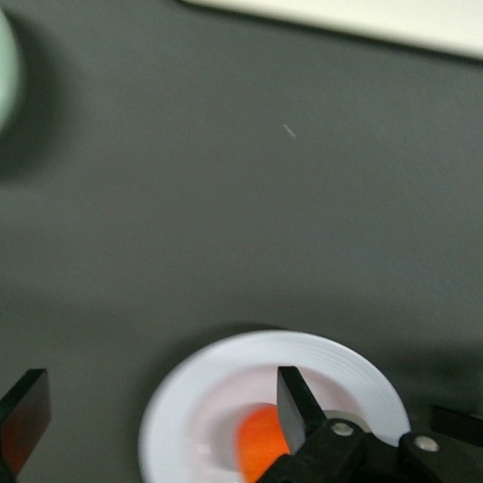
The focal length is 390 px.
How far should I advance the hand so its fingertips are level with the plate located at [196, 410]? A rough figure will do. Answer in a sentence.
In the pointing direction, the distance still to close between the jaws and the plate located at [196, 410] is 17 centimeters.

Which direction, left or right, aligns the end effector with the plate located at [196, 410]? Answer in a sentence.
Relative to my fingers, the plate located at [196, 410] is on my right.

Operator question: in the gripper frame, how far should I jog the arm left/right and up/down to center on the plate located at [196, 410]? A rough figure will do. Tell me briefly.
Go 2 centimeters right and 10 centimeters down.

